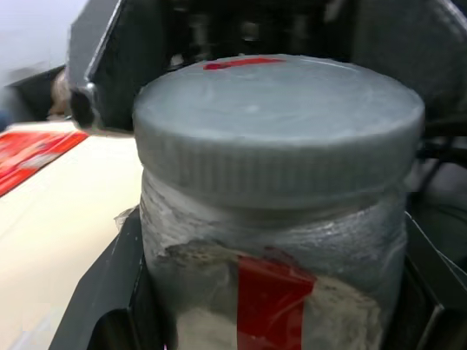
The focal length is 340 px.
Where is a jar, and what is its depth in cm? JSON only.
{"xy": [278, 156], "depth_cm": 5.2}
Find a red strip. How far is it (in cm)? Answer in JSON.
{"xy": [253, 61], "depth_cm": 6.8}
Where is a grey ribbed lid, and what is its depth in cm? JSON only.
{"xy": [322, 148], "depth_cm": 5.2}
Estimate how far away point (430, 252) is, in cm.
6.4
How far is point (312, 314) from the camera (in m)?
0.057
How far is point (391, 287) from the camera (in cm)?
6.0
